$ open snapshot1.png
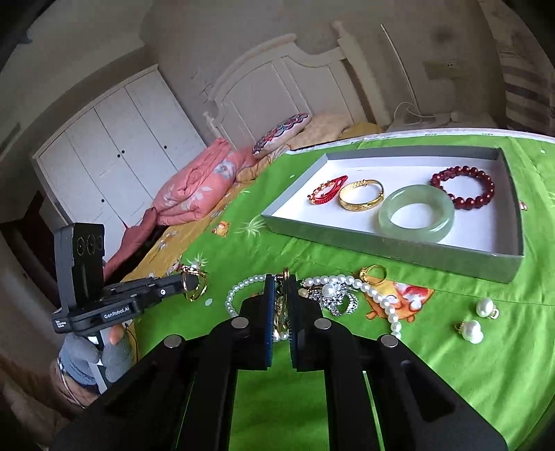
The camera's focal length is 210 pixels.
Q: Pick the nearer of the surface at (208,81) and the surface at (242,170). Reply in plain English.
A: Depth-wise, of the surface at (208,81) and the surface at (242,170), the nearer is the surface at (242,170).
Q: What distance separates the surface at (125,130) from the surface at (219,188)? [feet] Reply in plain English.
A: Between the surface at (125,130) and the surface at (219,188), the distance is 5.1 feet.
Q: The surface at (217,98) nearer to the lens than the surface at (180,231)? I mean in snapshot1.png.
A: Nope
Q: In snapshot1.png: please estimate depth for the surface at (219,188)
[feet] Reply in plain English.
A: Relative to the camera, the surface at (219,188) sits at a depth of 3.8 feet.
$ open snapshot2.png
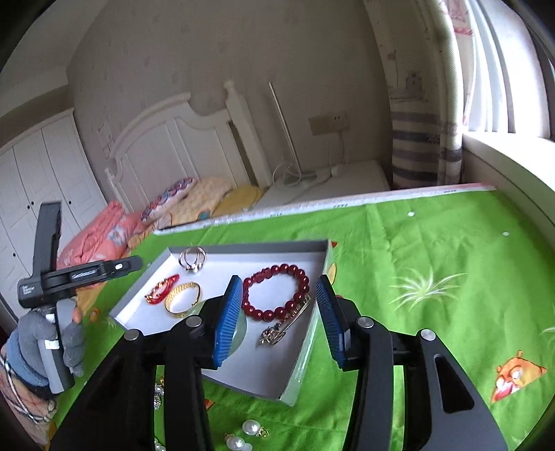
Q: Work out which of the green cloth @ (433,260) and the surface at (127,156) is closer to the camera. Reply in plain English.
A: When the green cloth @ (433,260) and the surface at (127,156) are compared by distance to the camera, the closer is the green cloth @ (433,260).
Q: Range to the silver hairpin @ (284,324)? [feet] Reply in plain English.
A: The silver hairpin @ (284,324) sits 0.6 feet from the camera.
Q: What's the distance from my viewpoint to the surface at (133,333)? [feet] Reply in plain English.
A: The distance from the camera to the surface at (133,333) is 0.2 feet.
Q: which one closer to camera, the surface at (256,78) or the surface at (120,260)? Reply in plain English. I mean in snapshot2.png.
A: Of the surface at (120,260) and the surface at (256,78), the one nearer the lens is the surface at (120,260).
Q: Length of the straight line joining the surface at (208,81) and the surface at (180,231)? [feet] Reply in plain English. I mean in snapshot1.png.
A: The segment joining the surface at (208,81) and the surface at (180,231) has a length of 4.4 feet.
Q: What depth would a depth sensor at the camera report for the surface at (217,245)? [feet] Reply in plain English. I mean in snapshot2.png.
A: The scene depth at the surface at (217,245) is 1.0 feet.
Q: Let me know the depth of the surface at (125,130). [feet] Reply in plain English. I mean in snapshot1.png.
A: The picture puts the surface at (125,130) at a depth of 5.3 feet.
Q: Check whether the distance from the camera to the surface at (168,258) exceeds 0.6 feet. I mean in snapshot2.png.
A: Yep
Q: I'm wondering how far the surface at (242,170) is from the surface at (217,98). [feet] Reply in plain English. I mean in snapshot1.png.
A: The surface at (242,170) lies at a distance from the surface at (217,98) of about 2.8 feet.
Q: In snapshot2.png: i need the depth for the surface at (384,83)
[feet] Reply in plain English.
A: Relative to the camera, the surface at (384,83) sits at a depth of 2.2 feet.
